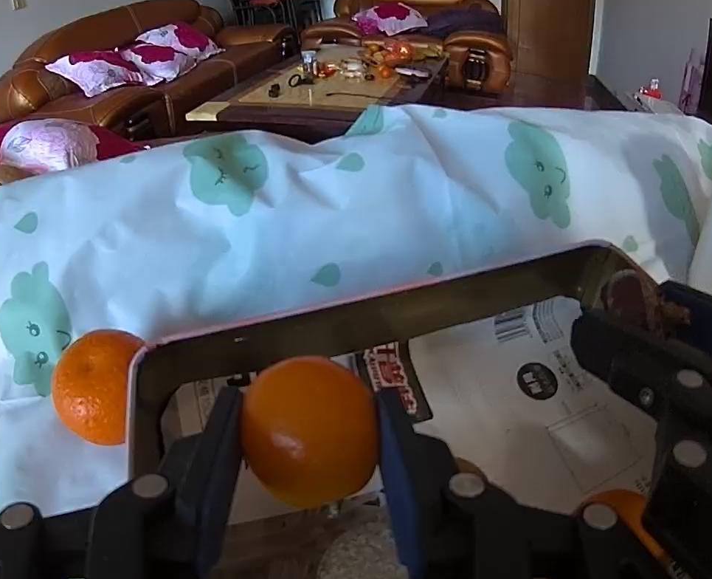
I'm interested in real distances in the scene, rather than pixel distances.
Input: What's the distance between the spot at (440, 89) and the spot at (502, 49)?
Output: I'd say 124.5 centimeters.
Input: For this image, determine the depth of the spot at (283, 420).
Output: The depth is 10.0 centimeters.
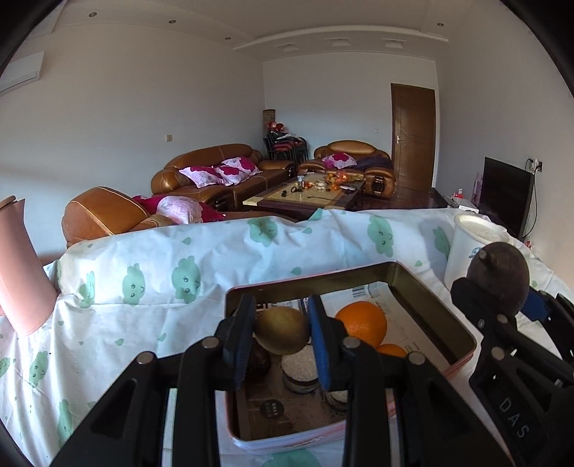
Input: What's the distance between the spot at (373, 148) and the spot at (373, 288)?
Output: I'd say 386.9 centimeters.
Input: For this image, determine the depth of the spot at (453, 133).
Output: The depth is 234.9 centimeters.
